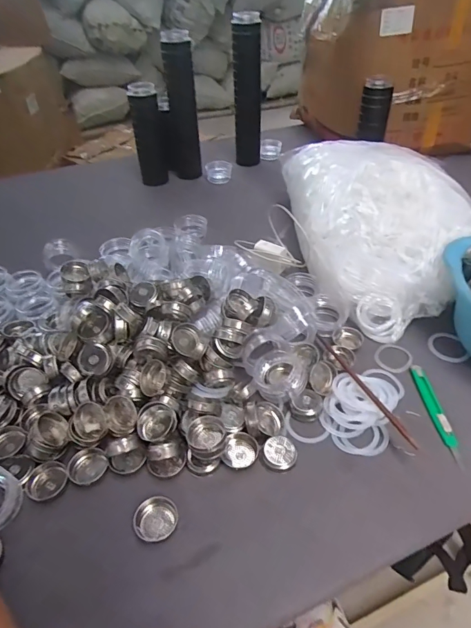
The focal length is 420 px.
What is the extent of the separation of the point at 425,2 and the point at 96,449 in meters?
1.114

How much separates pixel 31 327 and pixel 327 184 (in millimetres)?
566

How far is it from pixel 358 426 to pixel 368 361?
0.399 feet

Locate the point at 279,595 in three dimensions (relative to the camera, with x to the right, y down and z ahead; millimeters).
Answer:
(42, 271, 399)

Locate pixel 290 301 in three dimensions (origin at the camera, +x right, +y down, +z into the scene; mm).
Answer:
(80, -18, 609)

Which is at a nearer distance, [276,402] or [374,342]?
[276,402]

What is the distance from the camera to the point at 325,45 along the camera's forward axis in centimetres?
105.6

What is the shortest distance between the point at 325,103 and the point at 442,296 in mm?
798

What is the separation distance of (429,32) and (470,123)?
0.944 feet

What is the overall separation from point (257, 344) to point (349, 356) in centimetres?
14.1

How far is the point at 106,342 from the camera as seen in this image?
0.570 metres

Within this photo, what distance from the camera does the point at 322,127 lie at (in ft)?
4.118

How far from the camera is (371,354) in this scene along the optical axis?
0.618m

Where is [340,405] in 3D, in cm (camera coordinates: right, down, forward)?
(13.7, 12.0, 54.5)

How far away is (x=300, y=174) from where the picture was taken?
83.3 cm

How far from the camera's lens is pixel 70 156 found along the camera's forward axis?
2.289 meters

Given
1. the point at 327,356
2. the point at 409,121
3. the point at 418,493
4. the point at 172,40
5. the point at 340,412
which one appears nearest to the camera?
the point at 418,493

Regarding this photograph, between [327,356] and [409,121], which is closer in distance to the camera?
[327,356]

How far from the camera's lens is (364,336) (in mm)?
633

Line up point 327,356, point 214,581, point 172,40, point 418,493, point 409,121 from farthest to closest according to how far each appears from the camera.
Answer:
point 409,121, point 172,40, point 327,356, point 418,493, point 214,581

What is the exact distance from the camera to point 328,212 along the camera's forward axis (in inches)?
28.58

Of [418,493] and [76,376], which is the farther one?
[76,376]

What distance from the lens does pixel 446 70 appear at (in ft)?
3.291
